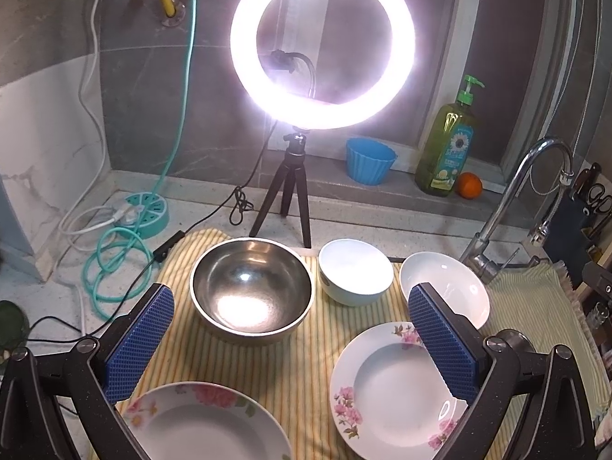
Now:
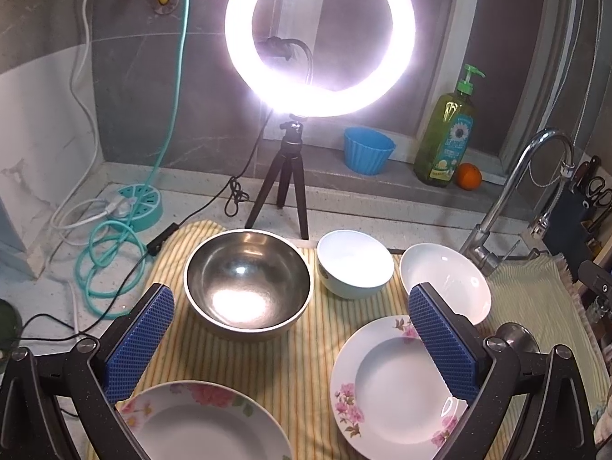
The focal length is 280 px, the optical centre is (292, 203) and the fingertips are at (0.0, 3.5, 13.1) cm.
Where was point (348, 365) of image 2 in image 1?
[348, 369]
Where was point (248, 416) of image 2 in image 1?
[250, 416]
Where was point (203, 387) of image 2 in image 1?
[207, 388]
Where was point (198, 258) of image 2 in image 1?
[203, 265]
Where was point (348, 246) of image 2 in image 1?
[349, 254]
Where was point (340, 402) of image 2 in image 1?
[339, 405]
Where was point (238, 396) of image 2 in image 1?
[241, 397]
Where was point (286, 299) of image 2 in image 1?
[288, 305]
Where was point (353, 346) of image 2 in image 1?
[352, 351]
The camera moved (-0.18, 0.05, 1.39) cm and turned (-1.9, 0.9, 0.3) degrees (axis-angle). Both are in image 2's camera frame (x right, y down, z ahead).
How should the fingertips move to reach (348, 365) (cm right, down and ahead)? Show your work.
In image 1: (348, 369)
Lens distortion: too large to triangulate
Estimated depth ≈ 27.2 cm
Right of the camera ≈ 6.4 cm
Down from the camera ≈ 18.1 cm
Offset = (right, down, depth) - fingertips = (6.4, 18.1, 27.2) - (0.0, 3.5, 13.1) = (6.4, 14.6, 14.1) cm
Would the fingertips close on that exact spot? no
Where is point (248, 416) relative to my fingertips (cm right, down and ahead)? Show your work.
In image 1: (250, 416)
Lens distortion: too large to triangulate
Estimated depth ≈ 21.2 cm
Right of the camera ≈ -4.3 cm
Down from the camera ≈ 20.6 cm
Offset = (right, down, depth) - fingertips = (-4.3, 20.6, 21.2) - (0.0, 3.5, 13.1) = (-4.3, 17.1, 8.1) cm
Would the fingertips close on that exact spot? no
